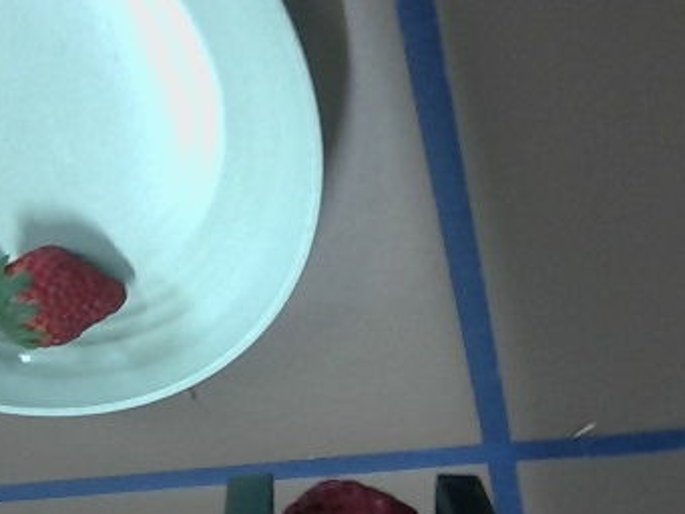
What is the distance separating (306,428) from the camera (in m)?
0.327

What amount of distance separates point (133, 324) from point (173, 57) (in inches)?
3.54

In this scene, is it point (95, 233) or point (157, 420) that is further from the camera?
point (157, 420)

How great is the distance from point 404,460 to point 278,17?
173 mm

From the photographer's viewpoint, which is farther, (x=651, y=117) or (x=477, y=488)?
(x=651, y=117)

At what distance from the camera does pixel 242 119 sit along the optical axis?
0.817 feet

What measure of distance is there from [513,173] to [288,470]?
0.144 m

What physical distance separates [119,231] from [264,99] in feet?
0.224

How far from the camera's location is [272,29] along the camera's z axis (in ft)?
0.745

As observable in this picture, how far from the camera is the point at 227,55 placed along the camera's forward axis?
240mm

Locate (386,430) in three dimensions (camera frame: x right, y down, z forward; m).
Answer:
(0.015, 0.060, 0.324)

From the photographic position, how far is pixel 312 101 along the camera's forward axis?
0.229 m

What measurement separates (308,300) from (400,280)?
0.099 feet

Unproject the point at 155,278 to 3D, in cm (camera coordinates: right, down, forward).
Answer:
(-5.7, 0.6, 28.5)

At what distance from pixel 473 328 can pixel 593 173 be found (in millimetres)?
63

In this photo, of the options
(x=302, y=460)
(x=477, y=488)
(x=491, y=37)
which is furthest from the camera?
(x=302, y=460)

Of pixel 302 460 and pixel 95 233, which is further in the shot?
pixel 302 460

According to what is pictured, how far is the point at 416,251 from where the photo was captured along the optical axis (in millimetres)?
280

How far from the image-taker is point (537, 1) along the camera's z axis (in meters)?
0.236

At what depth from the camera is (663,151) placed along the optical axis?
0.256 m

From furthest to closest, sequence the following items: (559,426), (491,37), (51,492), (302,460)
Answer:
1. (51,492)
2. (302,460)
3. (559,426)
4. (491,37)

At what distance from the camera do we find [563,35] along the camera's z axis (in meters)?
0.240

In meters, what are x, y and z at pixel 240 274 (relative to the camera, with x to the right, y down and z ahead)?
(-0.030, 0.005, 0.273)
